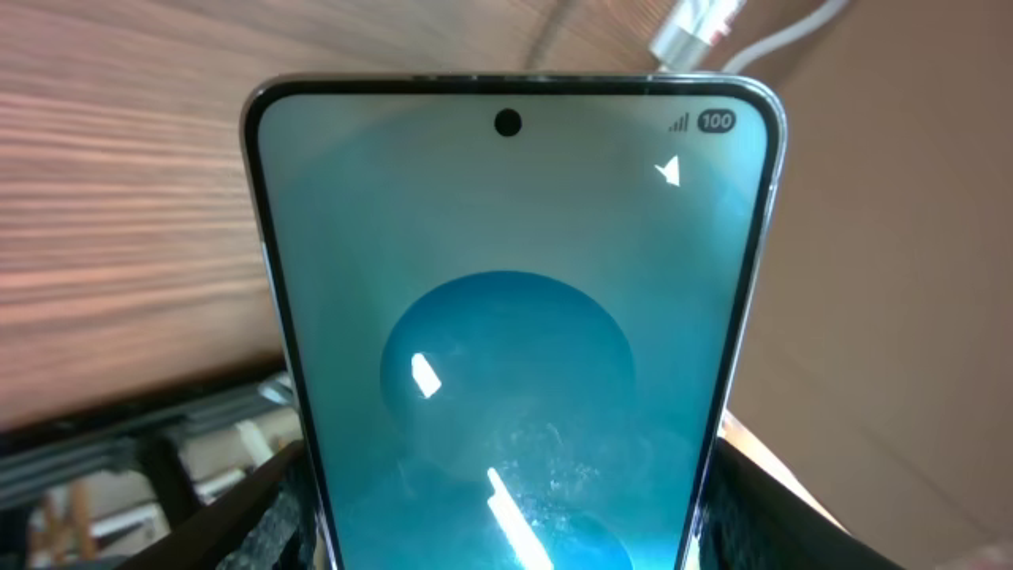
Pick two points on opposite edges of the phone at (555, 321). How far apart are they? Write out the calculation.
Actual size ≈ 7.0 cm
Opposite edges: (283, 323), (743, 321)
Size in the image = sqrt((743 - 283)^2 + (323 - 321)^2) = 460 px
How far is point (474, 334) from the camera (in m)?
0.079
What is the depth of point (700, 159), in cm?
6.8
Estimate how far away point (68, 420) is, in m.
0.323
